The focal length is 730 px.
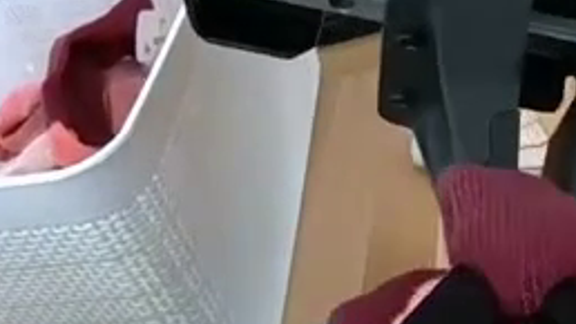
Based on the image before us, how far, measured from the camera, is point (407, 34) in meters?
0.151

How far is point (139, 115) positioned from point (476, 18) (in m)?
0.159

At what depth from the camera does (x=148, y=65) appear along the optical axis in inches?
20.12

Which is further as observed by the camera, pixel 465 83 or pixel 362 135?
pixel 362 135

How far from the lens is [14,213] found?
0.273 meters

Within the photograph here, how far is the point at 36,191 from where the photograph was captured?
10.34 inches

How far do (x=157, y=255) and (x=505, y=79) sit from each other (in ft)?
0.642

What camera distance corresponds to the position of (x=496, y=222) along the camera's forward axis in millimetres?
95

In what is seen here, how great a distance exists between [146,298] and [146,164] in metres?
0.066

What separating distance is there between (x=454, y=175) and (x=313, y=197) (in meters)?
0.412

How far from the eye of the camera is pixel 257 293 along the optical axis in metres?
0.405

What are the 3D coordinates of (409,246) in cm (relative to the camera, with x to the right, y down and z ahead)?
(7.6, 5.3, 44.3)

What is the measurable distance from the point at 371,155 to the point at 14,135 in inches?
9.98

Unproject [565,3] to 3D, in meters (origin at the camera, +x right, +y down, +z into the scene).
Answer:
(0.061, -0.035, 0.152)

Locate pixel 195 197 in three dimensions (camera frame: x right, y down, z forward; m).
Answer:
(-0.038, 0.016, 0.325)

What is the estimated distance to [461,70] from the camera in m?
0.135

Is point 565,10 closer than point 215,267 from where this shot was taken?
Yes

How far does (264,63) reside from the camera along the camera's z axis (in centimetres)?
44.8

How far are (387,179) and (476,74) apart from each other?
1.190ft

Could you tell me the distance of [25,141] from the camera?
0.543 m

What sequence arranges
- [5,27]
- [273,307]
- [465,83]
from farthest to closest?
[5,27], [273,307], [465,83]

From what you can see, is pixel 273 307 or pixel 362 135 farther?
pixel 362 135

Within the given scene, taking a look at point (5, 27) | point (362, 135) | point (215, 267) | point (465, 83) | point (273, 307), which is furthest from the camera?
point (5, 27)
